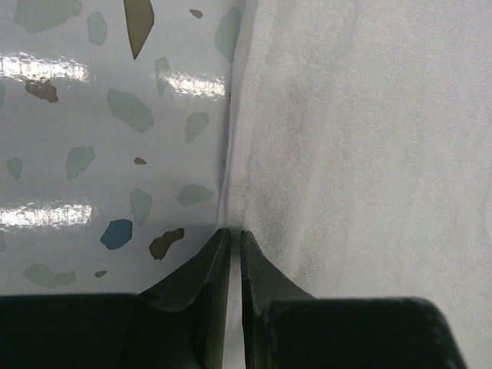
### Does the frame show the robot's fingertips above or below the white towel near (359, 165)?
below

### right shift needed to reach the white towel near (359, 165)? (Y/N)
Y

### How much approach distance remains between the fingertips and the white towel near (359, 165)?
approx. 0.043 m

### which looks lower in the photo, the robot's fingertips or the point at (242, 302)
the point at (242, 302)

